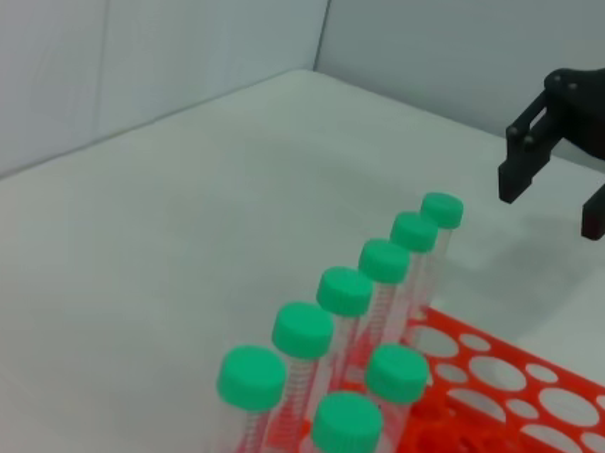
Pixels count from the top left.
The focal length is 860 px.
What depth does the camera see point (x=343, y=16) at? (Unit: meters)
0.940 meters

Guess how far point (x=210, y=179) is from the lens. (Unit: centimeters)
65.3 centimeters

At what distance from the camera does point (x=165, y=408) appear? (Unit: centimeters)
41.5 centimeters

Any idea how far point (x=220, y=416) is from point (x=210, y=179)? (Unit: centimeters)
39.3 centimeters

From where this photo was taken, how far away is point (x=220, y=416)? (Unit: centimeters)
27.4 centimeters

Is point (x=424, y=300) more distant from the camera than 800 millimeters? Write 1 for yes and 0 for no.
0

